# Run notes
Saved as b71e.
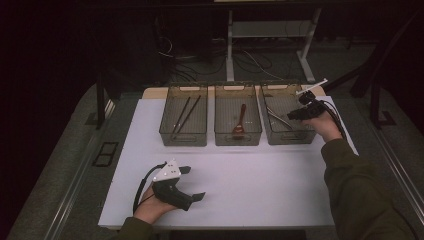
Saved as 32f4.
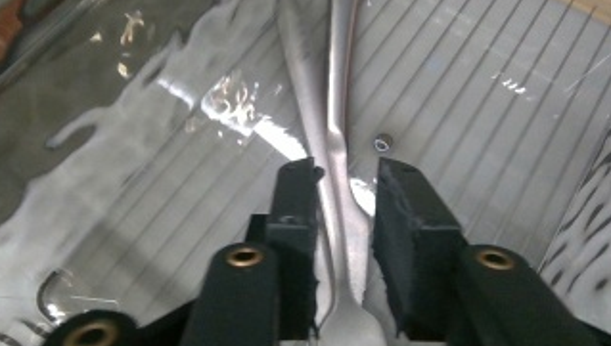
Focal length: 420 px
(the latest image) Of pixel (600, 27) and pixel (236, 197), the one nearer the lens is pixel (236, 197).
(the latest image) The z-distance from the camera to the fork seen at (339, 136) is 17 centimeters.
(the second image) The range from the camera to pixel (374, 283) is 15 centimeters.
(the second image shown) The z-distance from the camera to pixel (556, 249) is 16 centimeters.
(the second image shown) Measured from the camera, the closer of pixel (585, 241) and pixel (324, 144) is pixel (585, 241).
